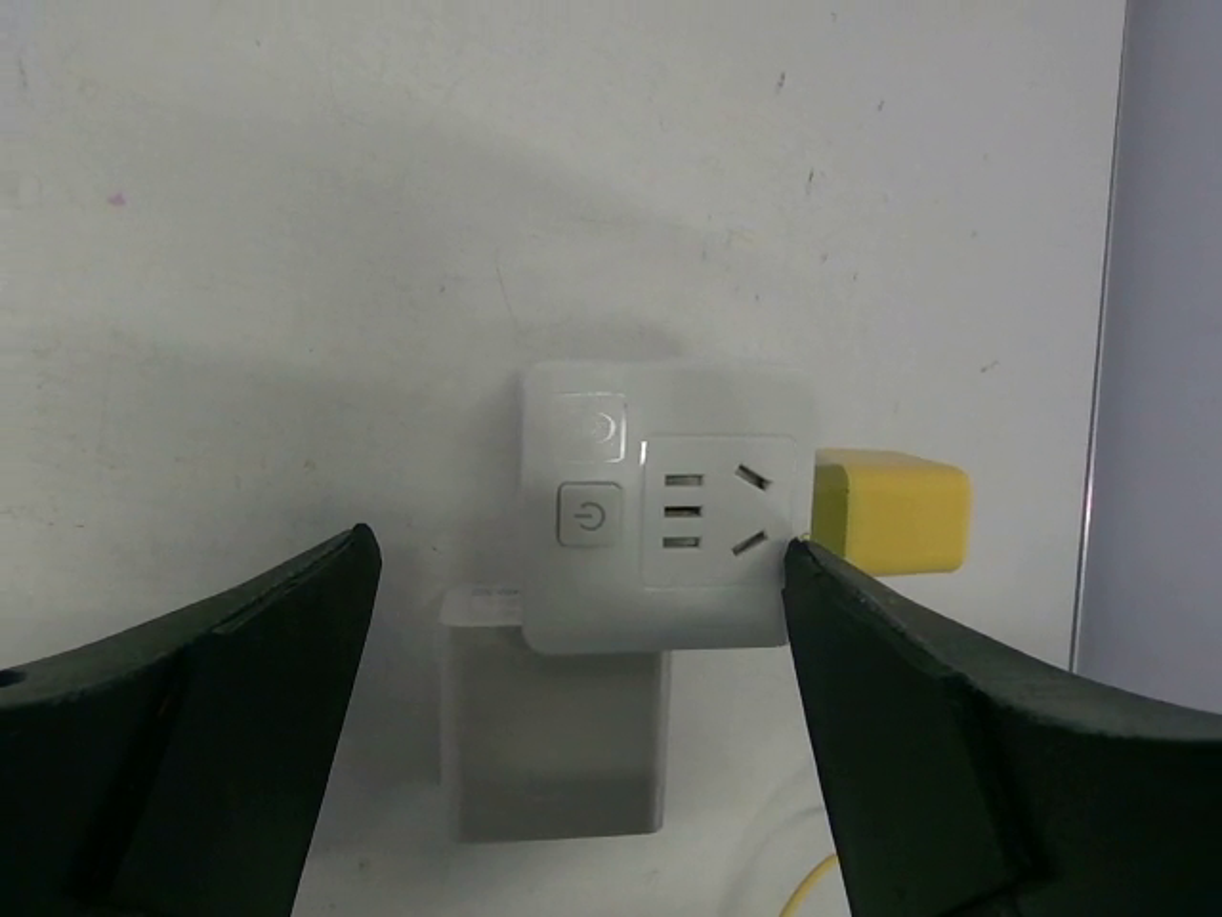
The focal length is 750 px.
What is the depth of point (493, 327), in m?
0.206
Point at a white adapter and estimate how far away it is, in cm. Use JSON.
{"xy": [669, 472], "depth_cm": 14.4}
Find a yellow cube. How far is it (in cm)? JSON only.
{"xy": [892, 511], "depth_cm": 16.6}
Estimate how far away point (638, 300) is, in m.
0.236
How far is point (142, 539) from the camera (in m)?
0.158
